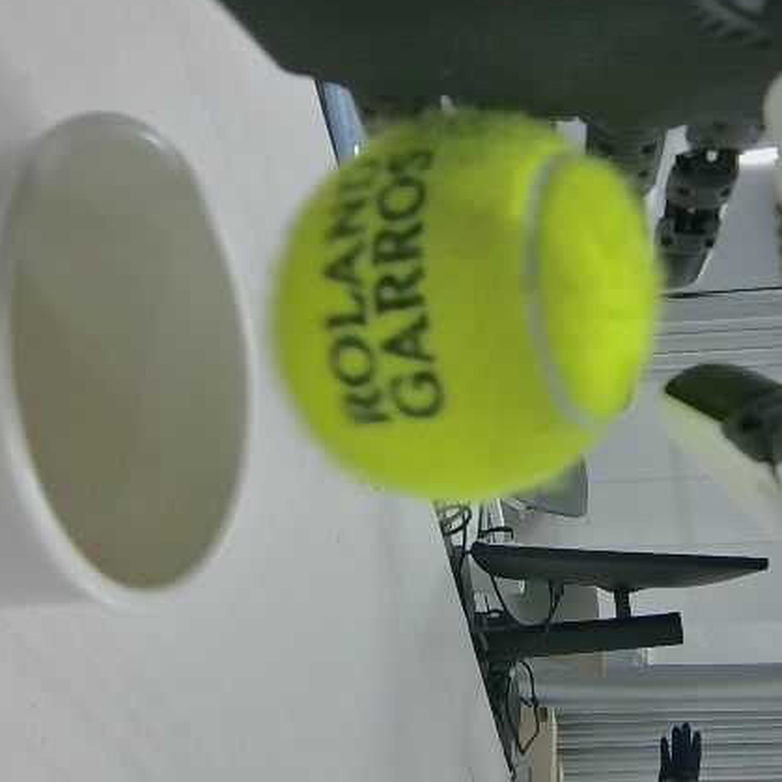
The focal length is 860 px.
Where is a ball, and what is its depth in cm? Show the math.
Location: (471, 277)
Opposite edges: (468, 112), (468, 497)
Apparent span = 497 - 112 = 385 px
Physical span: about 5.0 cm
Depth = focal length * physical span / apparent span = 860 * 5.0 / 385 = 11.2 cm
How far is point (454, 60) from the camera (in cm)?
9.4
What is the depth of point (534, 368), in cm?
10.6
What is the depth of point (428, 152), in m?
0.107
